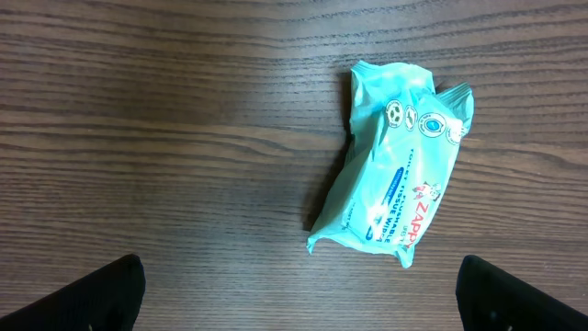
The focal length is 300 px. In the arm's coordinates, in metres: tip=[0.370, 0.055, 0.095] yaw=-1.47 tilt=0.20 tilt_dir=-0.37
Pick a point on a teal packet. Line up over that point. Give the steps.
Teal packet: at (411, 123)
Spot straight below the gripper: (279, 173)
Error right in the image ≈ 0.069 m
Error up in the image ≈ 0.037 m
Image right, in the arm's axes = (cos(yaw), sin(yaw)) = (cos(-1.47), sin(-1.47)) = (0.101, -0.995)
Image up, in the arm's axes = (-sin(yaw), cos(yaw)) = (0.995, 0.101)
Move = error right × image right + error up × image up = 0.069 × (0.101, -0.995) + 0.037 × (0.995, 0.101) = (0.044, -0.065) m
Goal = tip + move = (0.370, 0.055) + (0.044, -0.065) = (0.414, -0.010) m
Distance to move = √(0.044² + (-0.065)²) = 0.078 m
Already lined up (within 0.02 m)? 0.078 ≥ 0.02, so no
